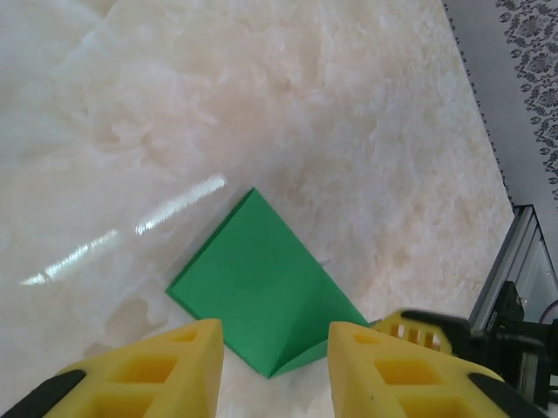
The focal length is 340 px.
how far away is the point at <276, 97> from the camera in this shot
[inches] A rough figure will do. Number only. 11
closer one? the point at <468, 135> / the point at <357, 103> point at <357, 103>
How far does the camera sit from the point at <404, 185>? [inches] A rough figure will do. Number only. 15
